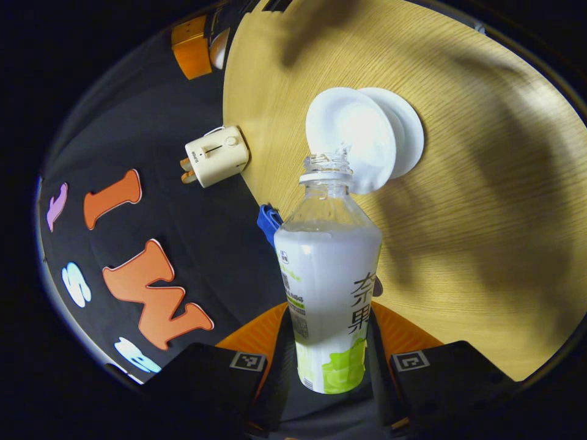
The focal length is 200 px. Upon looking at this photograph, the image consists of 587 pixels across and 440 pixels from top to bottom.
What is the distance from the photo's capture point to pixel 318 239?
0.084 metres

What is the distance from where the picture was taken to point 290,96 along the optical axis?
26.0 centimetres

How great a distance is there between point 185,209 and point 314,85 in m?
0.601

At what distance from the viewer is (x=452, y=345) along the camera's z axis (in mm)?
48

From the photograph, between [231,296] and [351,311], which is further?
[231,296]

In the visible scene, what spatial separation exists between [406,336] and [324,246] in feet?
0.245

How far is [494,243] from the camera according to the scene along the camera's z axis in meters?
0.109

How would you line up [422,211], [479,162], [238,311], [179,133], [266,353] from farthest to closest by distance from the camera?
[179,133] → [238,311] → [422,211] → [479,162] → [266,353]

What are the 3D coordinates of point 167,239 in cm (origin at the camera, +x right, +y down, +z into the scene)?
(-43.7, 6.9, 56.6)

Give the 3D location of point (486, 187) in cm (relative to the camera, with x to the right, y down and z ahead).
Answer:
(15.8, -3.4, 10.1)

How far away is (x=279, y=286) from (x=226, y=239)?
25.9 centimetres

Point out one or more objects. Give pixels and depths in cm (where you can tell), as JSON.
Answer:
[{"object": "clear water bottle", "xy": [327, 287]}, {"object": "open white teacup", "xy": [358, 143]}, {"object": "toaster", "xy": [216, 156], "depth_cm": 44.9}, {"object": "white saucer", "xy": [409, 137]}]

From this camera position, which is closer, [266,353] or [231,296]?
[266,353]

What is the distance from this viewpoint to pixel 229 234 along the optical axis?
656 millimetres

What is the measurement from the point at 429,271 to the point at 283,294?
54.7 centimetres

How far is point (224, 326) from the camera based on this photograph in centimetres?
54.1

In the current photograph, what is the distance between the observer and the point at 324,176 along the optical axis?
0.313ft

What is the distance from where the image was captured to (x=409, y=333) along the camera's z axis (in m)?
0.076
